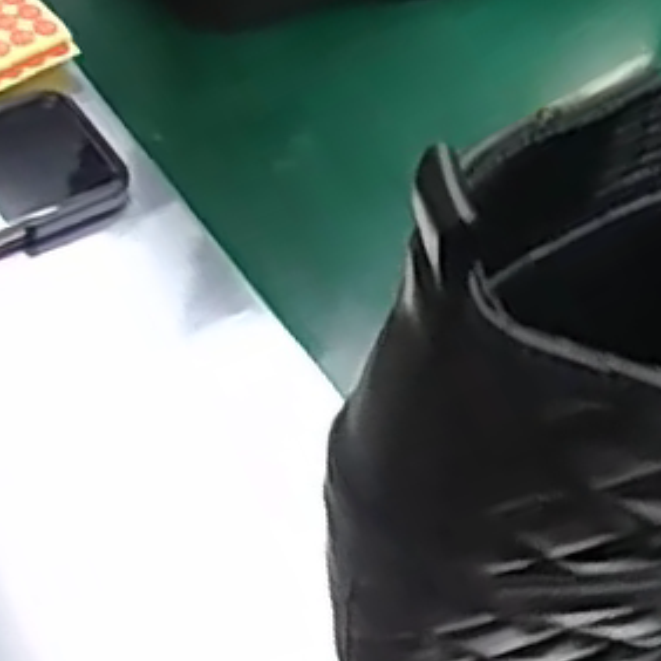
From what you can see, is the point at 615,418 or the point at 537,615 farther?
the point at 537,615

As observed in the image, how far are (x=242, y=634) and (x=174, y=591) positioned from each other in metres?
0.062

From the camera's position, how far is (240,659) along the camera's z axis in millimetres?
1090

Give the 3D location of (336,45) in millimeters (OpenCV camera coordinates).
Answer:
(3, -158, 775)

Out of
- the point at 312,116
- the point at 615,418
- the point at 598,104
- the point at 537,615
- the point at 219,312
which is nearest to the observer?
the point at 615,418

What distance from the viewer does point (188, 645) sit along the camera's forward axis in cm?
109.3

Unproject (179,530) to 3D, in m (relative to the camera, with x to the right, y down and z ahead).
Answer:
(-0.116, 0.153, 1.068)

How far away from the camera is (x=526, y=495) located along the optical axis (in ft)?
0.778

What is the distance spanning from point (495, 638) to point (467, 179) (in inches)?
4.49

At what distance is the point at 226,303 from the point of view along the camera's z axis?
38.55 inches

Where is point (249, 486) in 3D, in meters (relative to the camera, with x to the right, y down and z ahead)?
(-0.061, 0.116, 1.047)

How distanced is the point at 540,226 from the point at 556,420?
48 mm

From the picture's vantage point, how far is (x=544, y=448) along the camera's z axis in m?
0.225

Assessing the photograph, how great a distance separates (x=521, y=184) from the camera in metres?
0.240

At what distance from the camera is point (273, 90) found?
0.799 m

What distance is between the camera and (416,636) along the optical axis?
0.964 feet

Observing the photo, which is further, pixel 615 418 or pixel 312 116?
pixel 312 116

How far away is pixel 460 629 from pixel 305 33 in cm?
53.2

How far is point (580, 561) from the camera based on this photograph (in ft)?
0.845

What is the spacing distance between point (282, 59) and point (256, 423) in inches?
13.09

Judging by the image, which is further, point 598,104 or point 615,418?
point 598,104

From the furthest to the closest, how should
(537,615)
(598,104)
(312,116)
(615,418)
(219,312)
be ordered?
(219,312) > (312,116) > (537,615) > (598,104) > (615,418)
